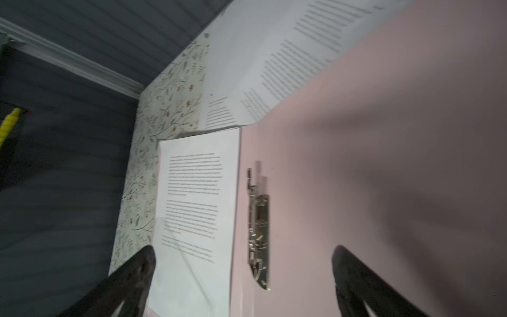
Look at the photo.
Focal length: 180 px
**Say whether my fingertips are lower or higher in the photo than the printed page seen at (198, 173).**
In the photo, the fingertips appear lower than the printed page seen at (198, 173).

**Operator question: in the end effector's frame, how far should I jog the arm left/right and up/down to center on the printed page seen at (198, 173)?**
Aligning the claw with the printed page seen at (198, 173) in the gripper's frame takes 8.9 centimeters to the left and 10.2 centimeters down.

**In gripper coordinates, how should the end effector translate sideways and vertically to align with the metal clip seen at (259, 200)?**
The sideways and vertical offset from the gripper's axis to the metal clip seen at (259, 200) is 2.3 centimeters to the right and 7.6 centimeters down.

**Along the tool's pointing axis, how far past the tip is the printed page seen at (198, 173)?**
Looks like 23.7 centimeters.

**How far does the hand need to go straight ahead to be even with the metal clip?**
Roughly 12.9 centimeters.

